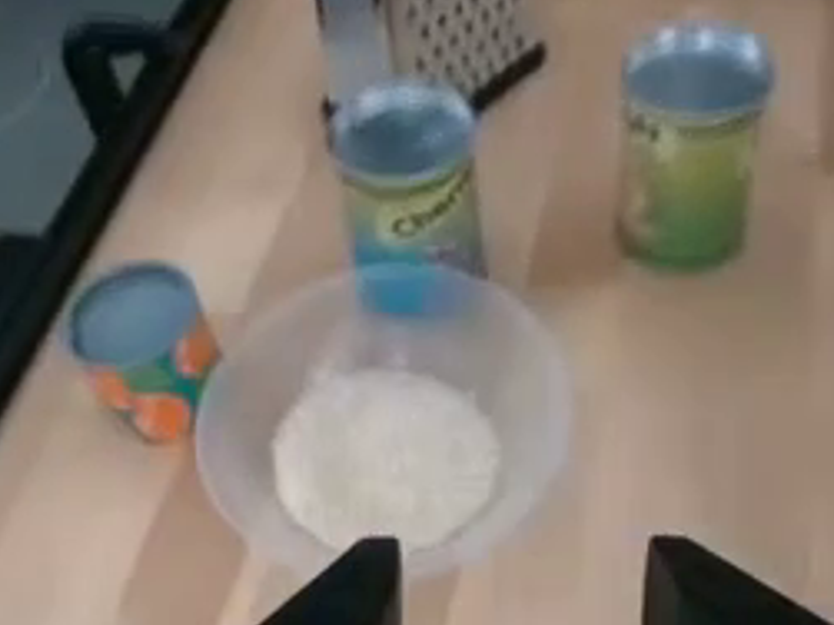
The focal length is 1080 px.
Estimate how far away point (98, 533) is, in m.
0.485
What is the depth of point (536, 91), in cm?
63.8
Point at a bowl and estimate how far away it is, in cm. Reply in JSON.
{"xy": [413, 317], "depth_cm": 49.9}
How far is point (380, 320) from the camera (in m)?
0.501
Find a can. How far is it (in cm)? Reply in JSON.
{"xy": [699, 74], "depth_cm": 48.9}
